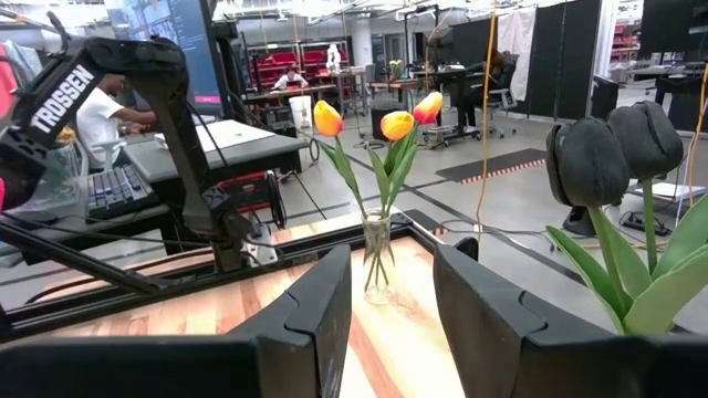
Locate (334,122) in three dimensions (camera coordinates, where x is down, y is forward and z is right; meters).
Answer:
(-0.097, 0.441, -0.030)

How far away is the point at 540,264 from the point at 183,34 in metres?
2.14

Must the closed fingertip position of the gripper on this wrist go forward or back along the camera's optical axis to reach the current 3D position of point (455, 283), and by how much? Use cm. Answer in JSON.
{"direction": "back", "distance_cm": 2.3}

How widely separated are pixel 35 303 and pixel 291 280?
447mm

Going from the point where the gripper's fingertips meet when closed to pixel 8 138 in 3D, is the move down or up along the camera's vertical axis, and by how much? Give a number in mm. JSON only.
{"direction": "up", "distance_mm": 80}

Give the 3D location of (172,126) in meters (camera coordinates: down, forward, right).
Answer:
(-0.109, 0.523, -0.275)

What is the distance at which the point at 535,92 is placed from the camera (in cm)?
557.9

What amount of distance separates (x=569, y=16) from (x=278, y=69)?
4164 mm

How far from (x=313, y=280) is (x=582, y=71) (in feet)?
19.96

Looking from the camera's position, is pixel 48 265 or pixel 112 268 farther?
pixel 48 265

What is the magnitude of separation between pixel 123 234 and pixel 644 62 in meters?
3.40

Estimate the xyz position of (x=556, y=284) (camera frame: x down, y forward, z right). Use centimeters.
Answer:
(46.3, 195.2, 108.7)

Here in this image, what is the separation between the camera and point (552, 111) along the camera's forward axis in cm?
543.7

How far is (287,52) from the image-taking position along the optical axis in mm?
5204

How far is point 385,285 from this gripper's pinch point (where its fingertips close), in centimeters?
49.3

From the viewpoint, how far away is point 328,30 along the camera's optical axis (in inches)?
205.80

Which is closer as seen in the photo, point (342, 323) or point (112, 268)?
point (342, 323)

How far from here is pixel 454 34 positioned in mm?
4809

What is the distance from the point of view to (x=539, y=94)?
18.178 feet

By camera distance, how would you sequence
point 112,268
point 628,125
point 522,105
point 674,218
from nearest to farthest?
point 628,125 < point 112,268 < point 674,218 < point 522,105

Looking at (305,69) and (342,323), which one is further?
(305,69)

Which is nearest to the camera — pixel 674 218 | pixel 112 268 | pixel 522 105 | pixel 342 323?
pixel 342 323

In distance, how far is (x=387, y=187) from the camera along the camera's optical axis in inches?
19.26

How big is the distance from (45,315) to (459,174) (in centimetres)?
361.7

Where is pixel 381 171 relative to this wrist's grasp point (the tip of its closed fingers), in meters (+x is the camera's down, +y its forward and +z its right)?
(-0.056, 0.360, 0.018)

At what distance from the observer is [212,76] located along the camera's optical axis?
866 mm

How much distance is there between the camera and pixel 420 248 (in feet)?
2.36
